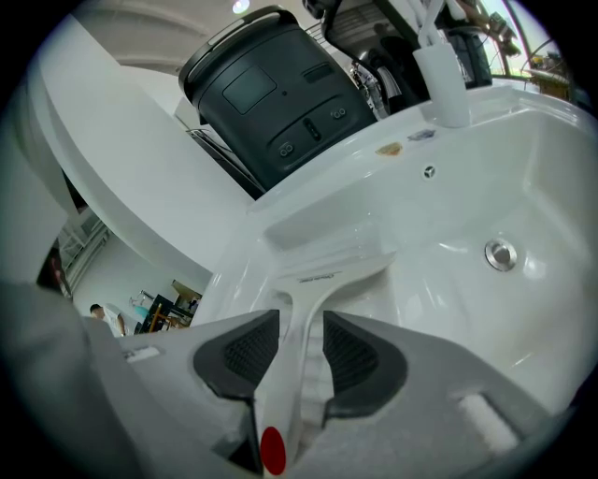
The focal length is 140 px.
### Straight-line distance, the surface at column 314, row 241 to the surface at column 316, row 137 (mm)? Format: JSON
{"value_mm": 419}

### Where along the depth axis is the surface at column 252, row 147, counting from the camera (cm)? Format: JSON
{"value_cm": 44.5}

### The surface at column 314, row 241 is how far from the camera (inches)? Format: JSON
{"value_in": 9.0}

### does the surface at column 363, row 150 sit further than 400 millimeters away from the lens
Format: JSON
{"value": false}

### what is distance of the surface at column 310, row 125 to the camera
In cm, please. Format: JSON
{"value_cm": 40.8}

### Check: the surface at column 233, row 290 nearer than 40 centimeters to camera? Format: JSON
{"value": true}

